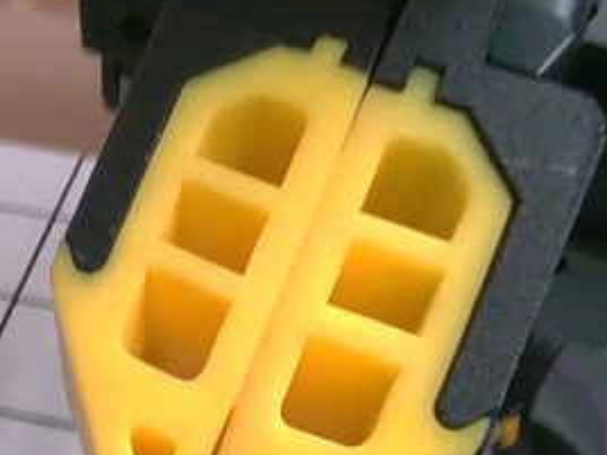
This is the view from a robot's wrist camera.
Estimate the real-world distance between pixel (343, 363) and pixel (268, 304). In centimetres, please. about 1.0 centimetres
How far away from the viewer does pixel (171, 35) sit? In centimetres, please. about 10.9 centimetres
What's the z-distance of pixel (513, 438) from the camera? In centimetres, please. about 51.7 centimetres
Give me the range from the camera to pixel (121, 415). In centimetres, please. about 9.5 centimetres
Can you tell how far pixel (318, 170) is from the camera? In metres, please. about 0.104 metres
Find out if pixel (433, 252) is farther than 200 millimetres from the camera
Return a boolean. false
